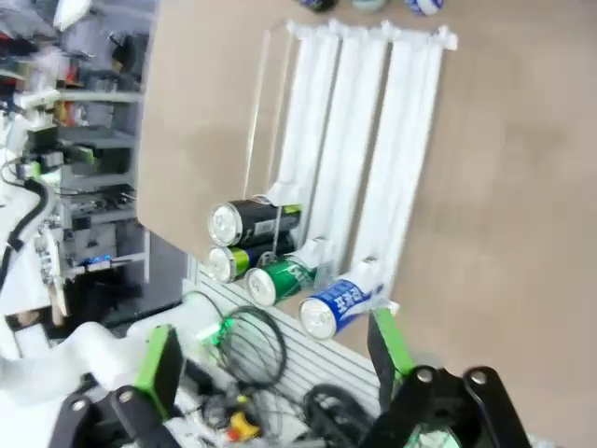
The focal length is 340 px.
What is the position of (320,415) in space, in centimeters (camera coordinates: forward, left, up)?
(69.7, -4.9, -42.1)

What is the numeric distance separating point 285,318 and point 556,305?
0.582 meters

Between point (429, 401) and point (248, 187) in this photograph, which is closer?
point (429, 401)

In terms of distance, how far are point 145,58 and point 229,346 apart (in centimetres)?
171.3

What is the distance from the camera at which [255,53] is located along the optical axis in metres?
0.528

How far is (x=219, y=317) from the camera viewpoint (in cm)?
91.7

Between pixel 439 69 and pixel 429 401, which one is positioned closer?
pixel 429 401

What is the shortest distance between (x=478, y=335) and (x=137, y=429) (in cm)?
42.1

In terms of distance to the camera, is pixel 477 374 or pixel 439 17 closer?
pixel 477 374

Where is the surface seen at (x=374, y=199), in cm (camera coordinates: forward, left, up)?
(43.9, -10.0, 4.3)

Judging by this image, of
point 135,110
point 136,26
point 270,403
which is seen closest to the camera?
point 270,403

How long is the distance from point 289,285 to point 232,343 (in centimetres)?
58.7

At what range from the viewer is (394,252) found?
1.420 feet

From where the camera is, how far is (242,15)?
53.3 centimetres

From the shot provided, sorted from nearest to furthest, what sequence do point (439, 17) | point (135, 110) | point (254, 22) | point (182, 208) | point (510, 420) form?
point (510, 420), point (439, 17), point (254, 22), point (182, 208), point (135, 110)

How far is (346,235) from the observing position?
1.551 ft

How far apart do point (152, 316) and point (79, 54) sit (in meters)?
3.809

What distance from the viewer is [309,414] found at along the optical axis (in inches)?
29.62

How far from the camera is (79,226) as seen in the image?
222.7 cm

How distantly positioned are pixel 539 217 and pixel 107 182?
247.6 cm

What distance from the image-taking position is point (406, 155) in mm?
404

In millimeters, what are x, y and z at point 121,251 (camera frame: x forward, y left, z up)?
(3017, 1740, -196)

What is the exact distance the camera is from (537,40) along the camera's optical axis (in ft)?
0.916
